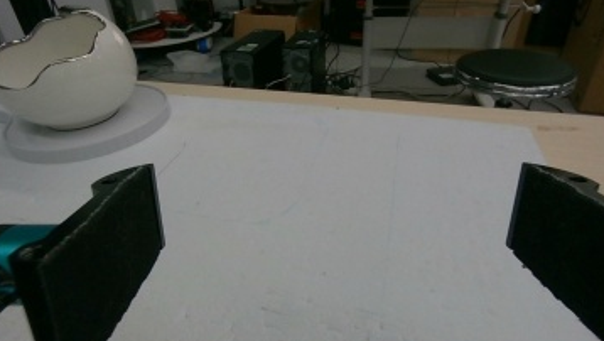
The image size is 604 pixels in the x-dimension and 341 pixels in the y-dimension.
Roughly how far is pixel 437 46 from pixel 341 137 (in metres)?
2.322

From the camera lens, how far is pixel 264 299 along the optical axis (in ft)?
0.694

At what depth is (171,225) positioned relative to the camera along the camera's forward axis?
265 millimetres

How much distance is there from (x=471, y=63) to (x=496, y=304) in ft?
3.429

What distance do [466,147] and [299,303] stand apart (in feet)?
0.717

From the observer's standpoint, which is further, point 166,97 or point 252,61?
point 252,61

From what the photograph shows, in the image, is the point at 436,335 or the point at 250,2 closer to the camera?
the point at 436,335

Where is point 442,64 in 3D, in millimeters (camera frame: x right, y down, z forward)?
(889, -667, 2315)

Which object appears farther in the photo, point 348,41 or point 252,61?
point 348,41

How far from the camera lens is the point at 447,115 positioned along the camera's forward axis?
0.395 m

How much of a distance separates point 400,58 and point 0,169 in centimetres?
240.9

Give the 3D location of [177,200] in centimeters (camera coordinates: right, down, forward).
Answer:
(-9.8, 2.3, 28.9)

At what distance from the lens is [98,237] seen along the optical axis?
6.6 cm

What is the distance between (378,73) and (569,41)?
1.023 meters

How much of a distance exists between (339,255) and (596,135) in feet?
1.011

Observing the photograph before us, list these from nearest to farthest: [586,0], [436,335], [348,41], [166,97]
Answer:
[436,335], [166,97], [586,0], [348,41]

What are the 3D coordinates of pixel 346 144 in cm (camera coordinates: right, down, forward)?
(4.2, -2.5, 34.7)

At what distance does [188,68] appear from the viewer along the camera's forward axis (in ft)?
8.324

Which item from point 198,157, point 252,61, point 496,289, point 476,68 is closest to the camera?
point 496,289

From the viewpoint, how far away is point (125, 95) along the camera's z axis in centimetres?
37.9

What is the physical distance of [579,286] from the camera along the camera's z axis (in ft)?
0.247

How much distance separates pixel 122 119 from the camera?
0.383m

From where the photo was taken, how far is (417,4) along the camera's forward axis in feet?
7.611
